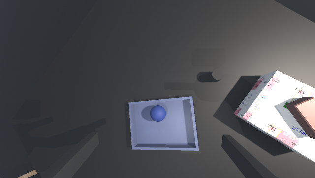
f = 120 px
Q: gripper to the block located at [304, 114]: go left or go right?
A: Right.
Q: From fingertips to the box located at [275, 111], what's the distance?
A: 10.0 inches.
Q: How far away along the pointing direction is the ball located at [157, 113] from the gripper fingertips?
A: 7.7 inches.
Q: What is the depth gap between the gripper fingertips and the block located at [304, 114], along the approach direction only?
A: 4.0 inches.
